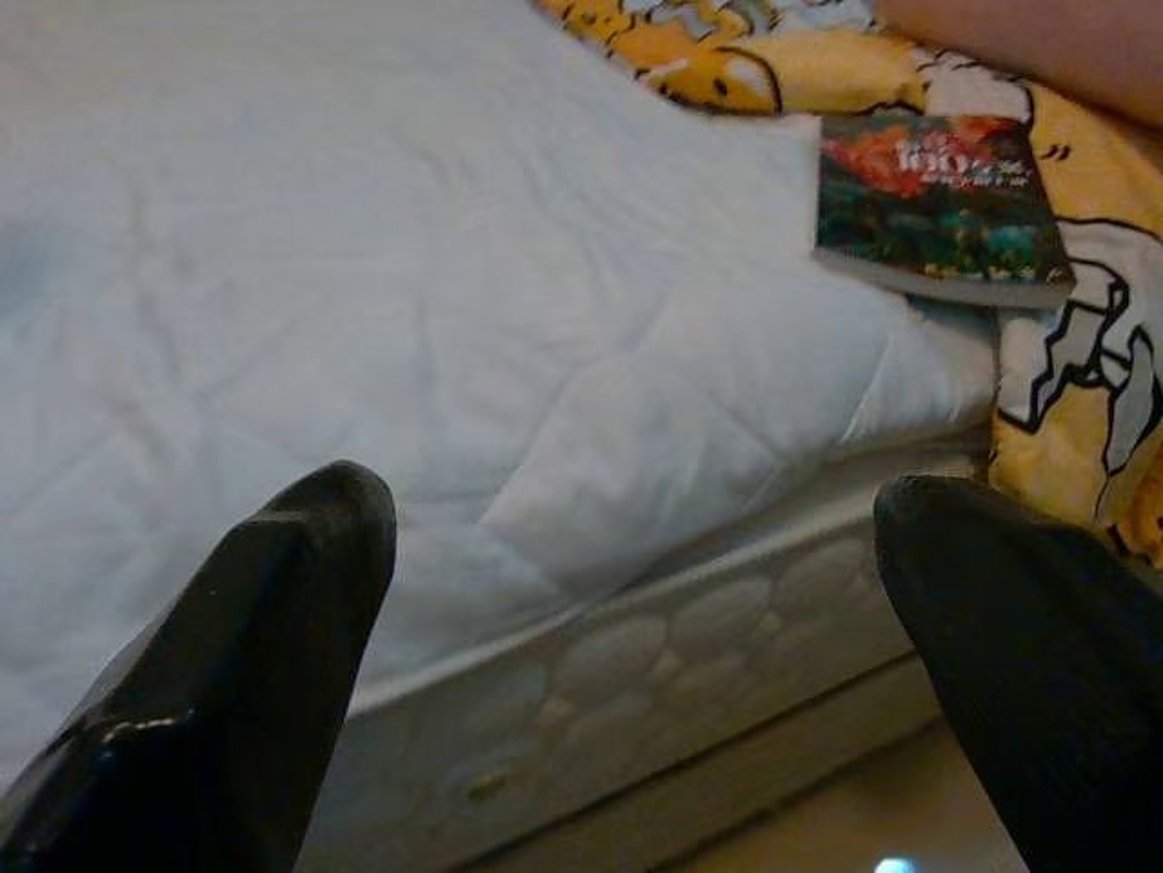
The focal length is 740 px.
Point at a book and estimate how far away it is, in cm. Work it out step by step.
Position in the image: (938, 182)
Edges: (818, 205), (1052, 214)
Apparent size = sqrt((1052 - 818)^2 + (214 - 205)^2) = 234 px
Actual size: about 14.5 cm
Depth = focal length * actual size / apparent size = 740 * 14.5 / 234 = 45.9 cm
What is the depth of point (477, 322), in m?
0.373
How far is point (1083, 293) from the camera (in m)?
0.445
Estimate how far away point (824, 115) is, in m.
0.586
